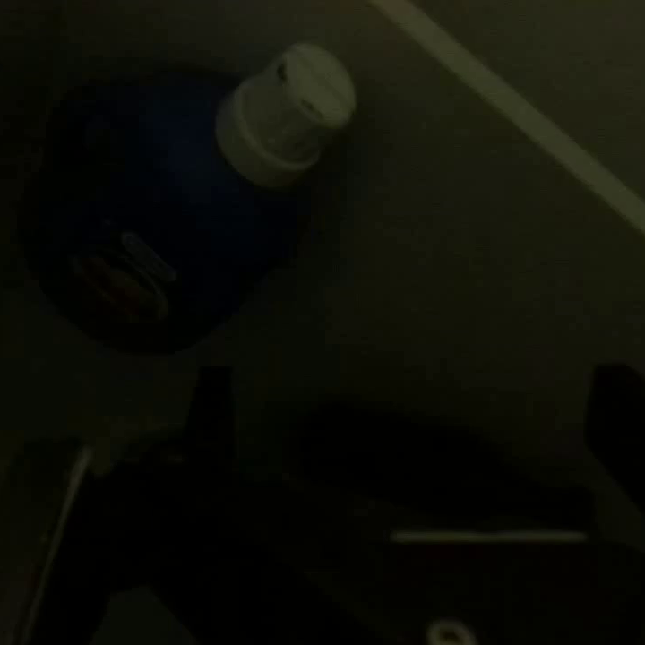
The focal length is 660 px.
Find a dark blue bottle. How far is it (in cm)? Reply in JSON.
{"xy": [152, 207], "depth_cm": 16.4}
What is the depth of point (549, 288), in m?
0.166
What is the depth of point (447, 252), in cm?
17.3
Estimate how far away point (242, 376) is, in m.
0.254
